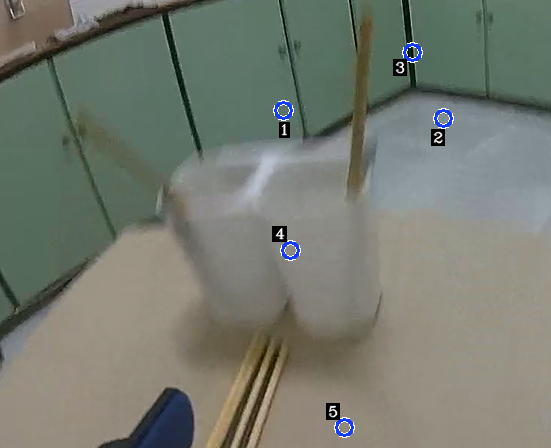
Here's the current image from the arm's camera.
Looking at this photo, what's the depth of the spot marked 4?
approximately 1.0 ft
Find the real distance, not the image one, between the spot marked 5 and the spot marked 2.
approximately 6.7 ft
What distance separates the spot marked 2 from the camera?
approximately 6.8 ft
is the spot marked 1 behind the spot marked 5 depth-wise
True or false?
true
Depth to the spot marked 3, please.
approximately 7.7 ft
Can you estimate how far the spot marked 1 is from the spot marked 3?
approximately 3.1 ft
